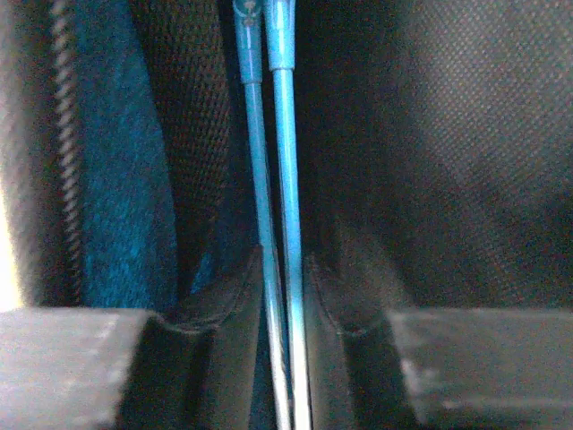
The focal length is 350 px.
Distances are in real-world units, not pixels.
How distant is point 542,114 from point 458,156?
2.7cm

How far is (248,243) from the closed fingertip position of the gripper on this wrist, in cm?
1.5

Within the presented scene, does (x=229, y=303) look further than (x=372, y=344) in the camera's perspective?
Yes

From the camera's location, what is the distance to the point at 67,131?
2.63 inches

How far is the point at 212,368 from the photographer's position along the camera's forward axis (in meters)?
0.063

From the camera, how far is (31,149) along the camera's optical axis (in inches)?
2.49

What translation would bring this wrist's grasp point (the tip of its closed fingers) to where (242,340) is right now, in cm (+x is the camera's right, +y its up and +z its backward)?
(-1.0, -1.8, 5.1)

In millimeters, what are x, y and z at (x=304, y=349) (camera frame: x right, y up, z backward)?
(7, -53, -139)

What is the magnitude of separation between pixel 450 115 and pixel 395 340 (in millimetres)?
89

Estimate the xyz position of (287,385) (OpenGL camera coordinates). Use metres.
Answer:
(0.000, -0.073, -0.148)

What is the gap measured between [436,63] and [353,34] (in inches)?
1.80

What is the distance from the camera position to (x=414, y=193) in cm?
12.9

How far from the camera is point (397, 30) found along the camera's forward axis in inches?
4.73

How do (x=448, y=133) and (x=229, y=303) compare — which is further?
(x=448, y=133)

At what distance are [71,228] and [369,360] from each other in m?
0.063

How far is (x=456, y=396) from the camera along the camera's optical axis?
0.030m

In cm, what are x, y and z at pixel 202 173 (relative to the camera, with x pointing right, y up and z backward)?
(-2.8, 1.3, -11.3)

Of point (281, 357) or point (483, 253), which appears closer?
point (483, 253)

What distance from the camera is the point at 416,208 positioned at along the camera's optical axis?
0.129 m

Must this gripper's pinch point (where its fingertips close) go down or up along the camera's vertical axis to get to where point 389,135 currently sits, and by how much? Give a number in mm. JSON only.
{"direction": "up", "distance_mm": 48}

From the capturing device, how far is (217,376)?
0.066 metres

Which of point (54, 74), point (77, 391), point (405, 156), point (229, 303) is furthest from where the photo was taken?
point (405, 156)

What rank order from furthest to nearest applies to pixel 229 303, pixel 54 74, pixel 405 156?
1. pixel 405 156
2. pixel 229 303
3. pixel 54 74

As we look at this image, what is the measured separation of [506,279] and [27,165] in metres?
0.120

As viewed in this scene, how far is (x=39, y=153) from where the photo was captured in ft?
0.211

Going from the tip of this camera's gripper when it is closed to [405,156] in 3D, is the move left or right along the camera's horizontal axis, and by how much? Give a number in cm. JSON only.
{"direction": "right", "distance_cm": 4.6}
